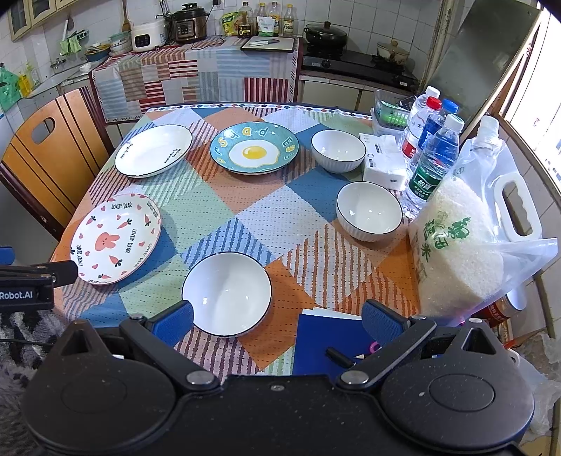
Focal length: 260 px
Prompt: What's the as-the-crow-flies distance from the blue notebook located at [330, 342] to the surface at [439, 245], in inches? Just the number.
Response: 8.0

Prompt: How far does the camera sit from the surface at [439, 245], in inches? Just the number.
Response: 12.2

Prompt: If I'm looking through this camera, how far away is the blue notebook located at [330, 342], in inches? Just the number.
Response: 13.7

Prompt: For this image, determine the depth of the surface at [259, 364]. Measure in inches. Just the number.
Response: 13.0

Prompt: Give an estimate of the distance between the surface at [131, 60] and the surface at [385, 40]. Measure in inches. Just the number.
Response: 63.1

Prompt: Is the gap between the camera and the surface at [270, 336] smaller than 9.1 in?
Response: no

Prompt: Could you estimate how far the surface at [385, 40] is from the camera, in inches? Just the number.
Response: 48.1

Prompt: How far away from the viewer does the surface at [225, 201] sit, in inches? Just the number.
Response: 19.4

